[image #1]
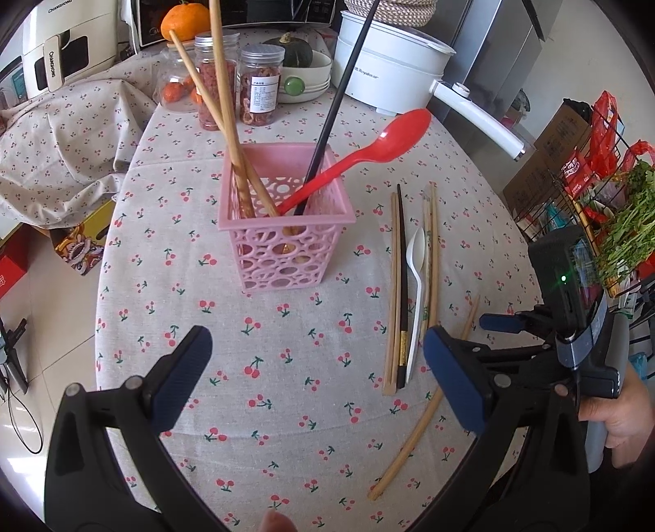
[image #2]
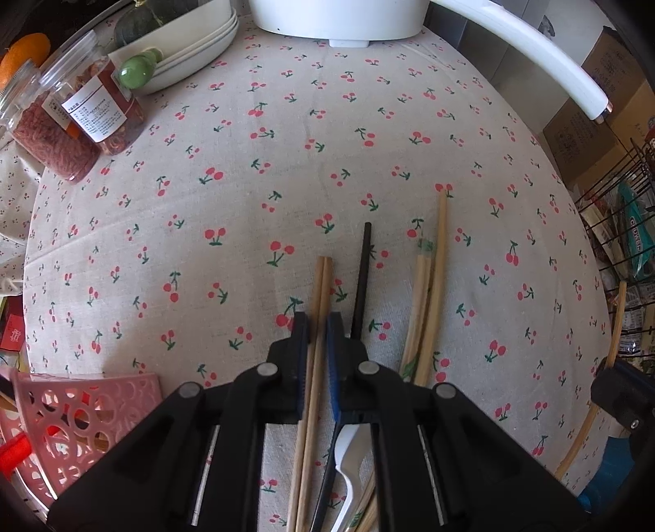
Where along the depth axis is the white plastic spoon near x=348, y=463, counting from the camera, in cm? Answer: 8.8 cm.
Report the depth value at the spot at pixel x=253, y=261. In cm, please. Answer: 13.7 cm.
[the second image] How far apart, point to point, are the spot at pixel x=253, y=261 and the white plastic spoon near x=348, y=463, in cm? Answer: 11.7 cm.
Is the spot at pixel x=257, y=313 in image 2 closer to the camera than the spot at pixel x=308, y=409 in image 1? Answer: Yep.
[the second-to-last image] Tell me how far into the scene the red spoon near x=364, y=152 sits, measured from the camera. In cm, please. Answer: 13.9 cm.
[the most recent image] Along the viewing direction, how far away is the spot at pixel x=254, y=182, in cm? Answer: 15.1 cm.
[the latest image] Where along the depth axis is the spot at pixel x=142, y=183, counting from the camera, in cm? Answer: 15.4 cm.
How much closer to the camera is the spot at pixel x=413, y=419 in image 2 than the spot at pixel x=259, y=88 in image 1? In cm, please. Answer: 22.1 cm.
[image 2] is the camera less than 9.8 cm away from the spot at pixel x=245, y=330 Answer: Nope.
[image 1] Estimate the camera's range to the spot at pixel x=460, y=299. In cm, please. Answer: 24.3 cm.
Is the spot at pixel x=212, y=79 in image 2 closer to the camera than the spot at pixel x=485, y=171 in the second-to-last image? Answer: Yep.
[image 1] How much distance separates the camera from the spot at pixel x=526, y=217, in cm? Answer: 42.9 cm.
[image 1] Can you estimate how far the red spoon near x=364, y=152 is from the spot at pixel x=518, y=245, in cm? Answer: 34.0 cm.
